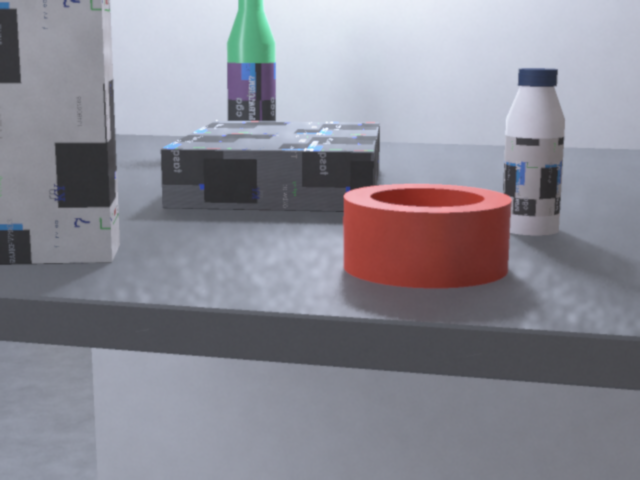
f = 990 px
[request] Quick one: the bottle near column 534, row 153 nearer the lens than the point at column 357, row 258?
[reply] no
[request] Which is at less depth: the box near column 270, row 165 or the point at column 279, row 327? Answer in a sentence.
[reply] It looks like the point at column 279, row 327 is nearer.
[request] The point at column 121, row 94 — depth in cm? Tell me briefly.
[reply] Around 145.3 centimetres.
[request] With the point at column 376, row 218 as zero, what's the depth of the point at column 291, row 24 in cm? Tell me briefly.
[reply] By about 76.3 centimetres.
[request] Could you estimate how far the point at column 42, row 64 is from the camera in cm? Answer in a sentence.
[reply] Its depth is about 63.9 centimetres.
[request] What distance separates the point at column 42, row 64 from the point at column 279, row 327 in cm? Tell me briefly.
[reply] Approximately 24.1 centimetres.
